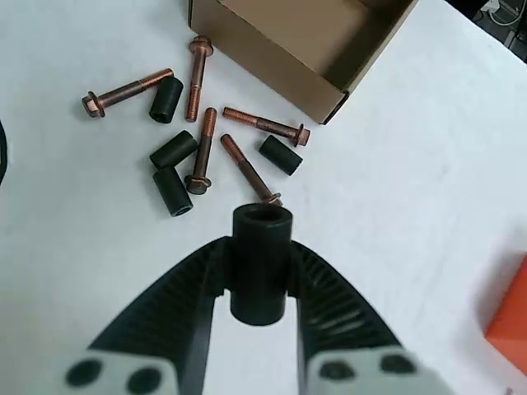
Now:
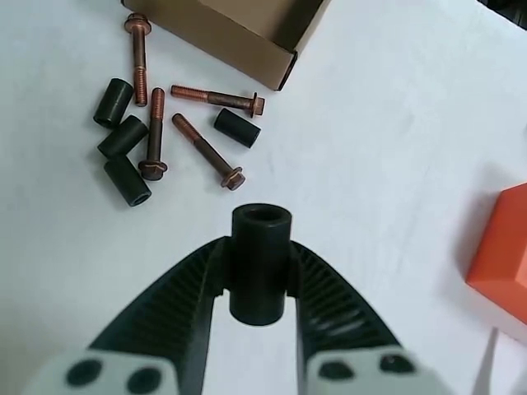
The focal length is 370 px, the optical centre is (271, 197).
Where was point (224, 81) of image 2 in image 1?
[273, 109]
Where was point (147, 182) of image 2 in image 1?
[191, 195]
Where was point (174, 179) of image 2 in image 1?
[216, 196]
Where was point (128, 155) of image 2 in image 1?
[176, 167]
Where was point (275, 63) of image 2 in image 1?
[324, 99]
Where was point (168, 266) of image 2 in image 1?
hidden
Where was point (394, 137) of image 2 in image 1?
[428, 184]
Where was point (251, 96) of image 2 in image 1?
[297, 127]
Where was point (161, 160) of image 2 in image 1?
[206, 177]
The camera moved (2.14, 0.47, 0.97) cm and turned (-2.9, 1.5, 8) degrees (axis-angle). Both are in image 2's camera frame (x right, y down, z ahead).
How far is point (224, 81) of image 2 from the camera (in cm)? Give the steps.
Same point in image 1: (273, 109)
Lens distortion: small
With the camera's turn undone = (273, 109) rotated by (2.9, -1.5, -8) degrees = (250, 90)
Parallax in x = 250 - 224 = 26 px
Pixels from centre = 250 - 271 = -21 px
Depth = (focal length * move right - pixels from centre * move ahead) / parallax = (370 * 2.14 - (-21) * 0.97) / 26 = (791.8 - (-20.37)) / 26 = 812.17 / 26 = 31.2 cm
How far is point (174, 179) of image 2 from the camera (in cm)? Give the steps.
Same point in image 1: (216, 196)
Lens distortion: small
With the camera's turn undone = (216, 196) rotated by (2.9, -1.5, -8) degrees = (205, 186)
Parallax in x = 205 - 174 = 31 px
Pixels from centre = 205 - 271 = -66 px
Depth = (focal length * move right - pixels from centre * move ahead) / parallax = (370 * 2.14 - (-66) * 0.97) / 31 = (791.8 - (-64.02)) / 31 = 855.82 / 31 = 27.6 cm
